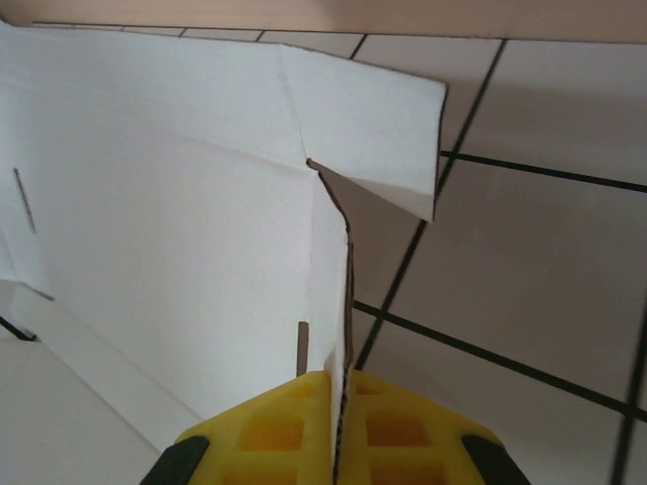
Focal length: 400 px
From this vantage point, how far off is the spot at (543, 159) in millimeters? ~204 mm
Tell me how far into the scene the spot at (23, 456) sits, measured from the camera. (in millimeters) ~211 mm
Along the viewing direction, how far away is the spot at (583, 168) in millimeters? ~195 mm
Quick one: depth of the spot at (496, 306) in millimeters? ~176 mm
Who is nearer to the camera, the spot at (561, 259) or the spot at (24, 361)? The spot at (561, 259)
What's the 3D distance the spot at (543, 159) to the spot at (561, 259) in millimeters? ~57 mm
